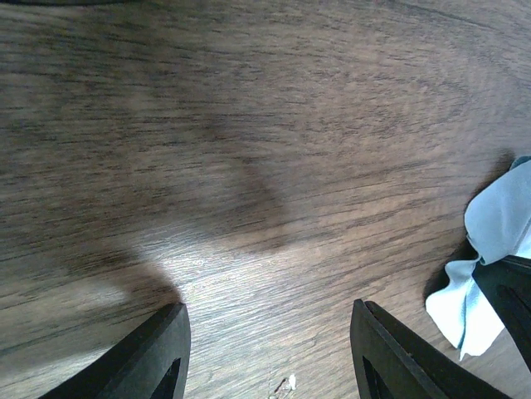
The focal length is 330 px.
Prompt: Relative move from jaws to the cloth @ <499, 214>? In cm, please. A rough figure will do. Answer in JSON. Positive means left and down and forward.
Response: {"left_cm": -11, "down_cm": 0, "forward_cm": 6}

